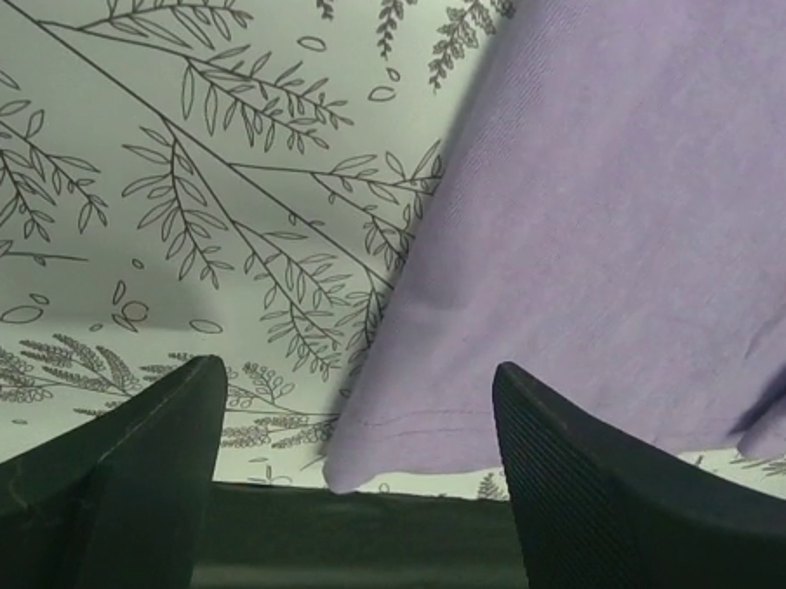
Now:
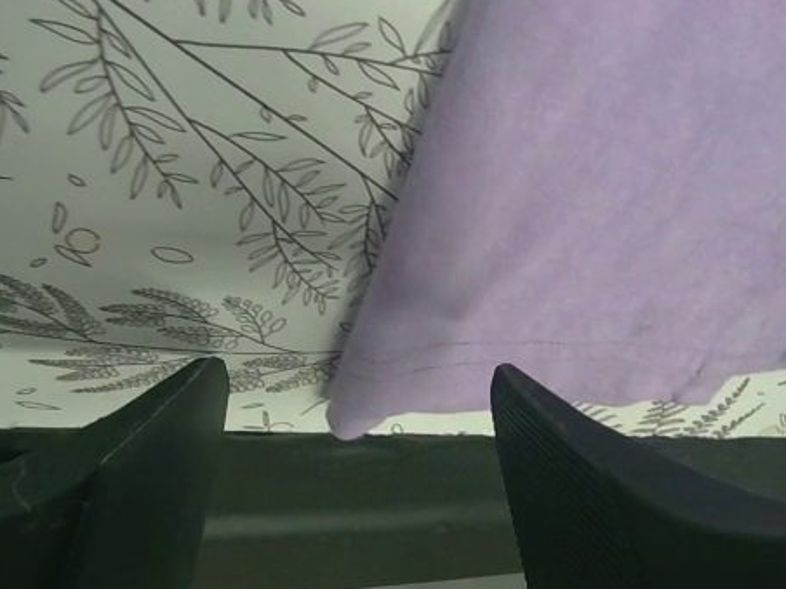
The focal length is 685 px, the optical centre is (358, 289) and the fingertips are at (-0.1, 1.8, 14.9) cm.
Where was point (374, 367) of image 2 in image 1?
[368, 428]
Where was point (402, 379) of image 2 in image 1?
[392, 440]
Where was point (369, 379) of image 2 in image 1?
[363, 439]
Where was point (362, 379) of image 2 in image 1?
[357, 439]
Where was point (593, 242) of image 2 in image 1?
[557, 330]
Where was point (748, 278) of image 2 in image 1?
[691, 365]
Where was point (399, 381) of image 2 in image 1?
[389, 441]
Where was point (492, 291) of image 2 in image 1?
[471, 367]
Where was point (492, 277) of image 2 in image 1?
[472, 355]
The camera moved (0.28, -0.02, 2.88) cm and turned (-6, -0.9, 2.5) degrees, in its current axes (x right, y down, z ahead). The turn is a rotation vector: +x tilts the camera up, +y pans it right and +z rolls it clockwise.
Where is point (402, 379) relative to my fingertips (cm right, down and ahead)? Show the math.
Same point in image 1: (392, 440)
Lens distortion: small
Without the rotation = (392, 440) rotated by (6, 0.9, -2.5) degrees = (407, 365)
Parallax in y = 365 - 379 = -14 px
Pixels from centre = 365 - 289 = 76 px
Depth = (focal length * move down - pixels from centre * move ahead) / parallax = (685 * (-0.02) - 76 * 2.88) / (-14) = (-13.7 - 218.88) / (-14) = -232.58 / (-14) = 16.6 cm
Right of the camera = (x - centre x) * depth / focal length = (402 - 358) * 16.6 / 685 = 1.1 cm
Down from the camera = (y - centre y) * depth / focal length = (379 - 289) * 16.6 / 685 = 2.2 cm
From the fingertips = (right, down, depth) - fingertips = (1.1, 2.2, 16.6) - (-0.1, 1.8, 14.9) = (1.2, 0.4, 1.7) cm
Between the fingers? maybe
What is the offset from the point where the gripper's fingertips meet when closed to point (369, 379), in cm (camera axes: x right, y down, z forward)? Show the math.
Same point in image 1: (363, 439)
Lens distortion: small
Without the rotation = (363, 439) rotated by (6, 0.9, -2.5) degrees = (378, 365)
Parallax in y = 365 - 379 = -14 px
Pixels from centre = 365 - 289 = 76 px
Depth = (focal length * move down - pixels from centre * move ahead) / parallax = (685 * (-0.02) - 76 * 2.88) / (-14) = (-13.7 - 218.88) / (-14) = -232.58 / (-14) = 16.6 cm
Right of the camera = (x - centre x) * depth / focal length = (369 - 358) * 16.6 / 685 = 0.3 cm
Down from the camera = (y - centre y) * depth / focal length = (379 - 289) * 16.6 / 685 = 2.2 cm
From the fingertips = (right, down, depth) - fingertips = (0.3, 2.2, 16.6) - (-0.1, 1.8, 14.9) = (0.4, 0.4, 1.7) cm
Between the fingers? maybe
